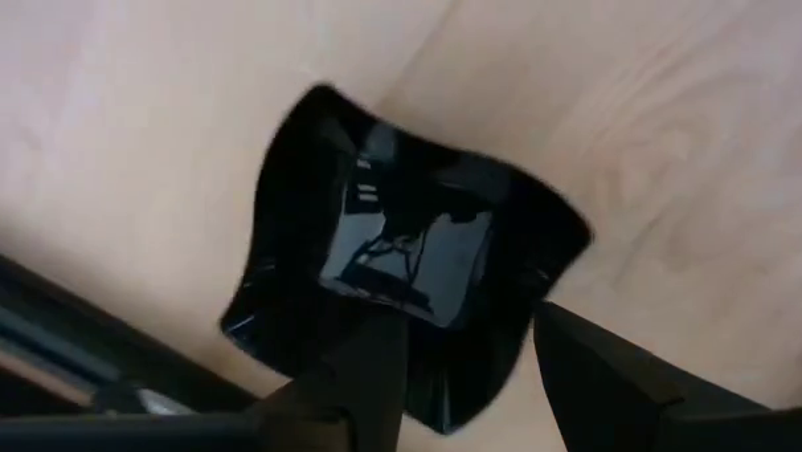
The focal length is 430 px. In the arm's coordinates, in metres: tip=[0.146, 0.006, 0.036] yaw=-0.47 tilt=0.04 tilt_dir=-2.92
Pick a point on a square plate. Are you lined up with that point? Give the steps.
Square plate: at (402, 259)
Spot straight below the gripper: (461, 272)
Offset right in the image ≈ -0.019 m
Offset up in the image ≈ 0.004 m
Image right, in the arm's axes = (cos(yaw), sin(yaw)) = (cos(-0.47), sin(-0.47)) = (0.892, -0.453)
Image up, in the arm's axes = (-sin(yaw), cos(yaw)) = (0.453, 0.892)
Move = offset right * image right + offset up * image up = -0.019 * (0.892, -0.453) + 0.004 * (0.453, 0.892) = (-0.015, 0.012) m
Target = tip + move = (0.146, 0.006) + (-0.015, 0.012) = (0.131, 0.018) m
Distance to move = sqrt((-0.015)^2 + 0.012^2) = 0.019 m
Lined up (within 0.02 m)? 0.019 < 0.02, so yes
